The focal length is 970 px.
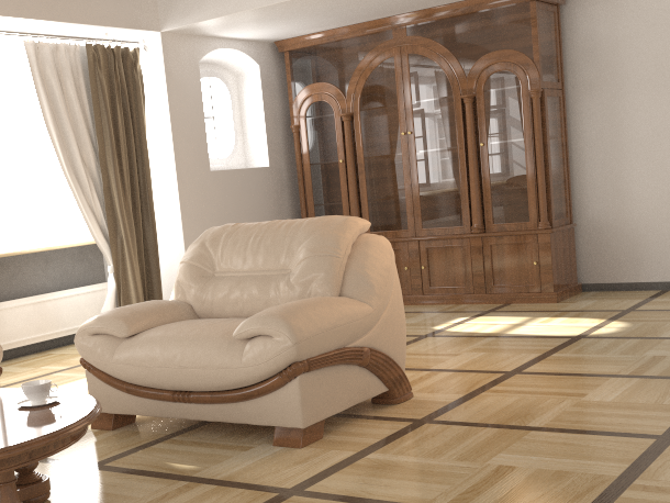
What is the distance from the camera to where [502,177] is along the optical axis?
757 centimetres

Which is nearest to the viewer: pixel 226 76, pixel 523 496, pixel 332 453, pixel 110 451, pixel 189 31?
pixel 523 496

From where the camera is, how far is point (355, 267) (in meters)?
4.50

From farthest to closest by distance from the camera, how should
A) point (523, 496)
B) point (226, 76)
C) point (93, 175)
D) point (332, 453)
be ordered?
point (226, 76), point (93, 175), point (332, 453), point (523, 496)

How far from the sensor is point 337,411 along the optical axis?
13.6 ft

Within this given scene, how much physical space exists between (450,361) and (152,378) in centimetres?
189

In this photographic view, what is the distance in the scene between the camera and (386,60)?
799 centimetres

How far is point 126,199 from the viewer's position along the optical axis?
7.03 meters

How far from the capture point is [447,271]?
785cm

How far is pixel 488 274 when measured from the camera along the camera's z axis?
7.66 metres

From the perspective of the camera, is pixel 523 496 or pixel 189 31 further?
pixel 189 31

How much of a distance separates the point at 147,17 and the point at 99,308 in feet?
7.53

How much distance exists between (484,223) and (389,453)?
4226 millimetres

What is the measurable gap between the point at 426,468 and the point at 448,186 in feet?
14.8

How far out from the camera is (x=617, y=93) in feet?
25.0

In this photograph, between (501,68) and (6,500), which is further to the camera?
(501,68)

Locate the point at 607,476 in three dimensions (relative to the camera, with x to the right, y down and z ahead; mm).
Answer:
(903, 747, 3277)

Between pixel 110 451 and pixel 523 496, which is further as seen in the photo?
pixel 110 451

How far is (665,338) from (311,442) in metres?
2.55

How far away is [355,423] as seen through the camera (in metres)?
4.26

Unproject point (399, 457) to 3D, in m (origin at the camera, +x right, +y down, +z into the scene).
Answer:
(0.24, 0.78, 3.68)

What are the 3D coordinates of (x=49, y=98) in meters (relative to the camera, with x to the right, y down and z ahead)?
(-1.96, -1.06, 6.66)

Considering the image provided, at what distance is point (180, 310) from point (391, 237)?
3.61 meters
